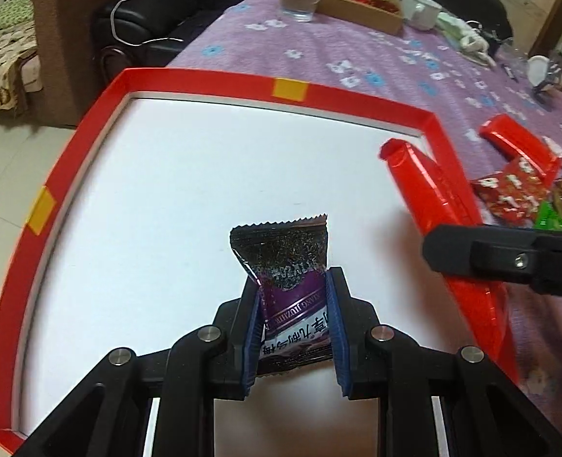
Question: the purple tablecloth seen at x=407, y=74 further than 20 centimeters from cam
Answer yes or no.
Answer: yes

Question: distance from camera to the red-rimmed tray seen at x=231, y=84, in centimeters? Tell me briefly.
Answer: Estimated at 20.3 centimeters.

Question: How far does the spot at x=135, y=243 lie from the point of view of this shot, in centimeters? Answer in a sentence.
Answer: I'd say 14.9 centimeters.

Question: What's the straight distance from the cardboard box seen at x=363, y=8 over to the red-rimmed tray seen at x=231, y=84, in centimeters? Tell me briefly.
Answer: Estimated: 33.7 centimeters.

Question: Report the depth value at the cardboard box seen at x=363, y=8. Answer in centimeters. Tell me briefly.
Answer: Roughly 37.0 centimeters.

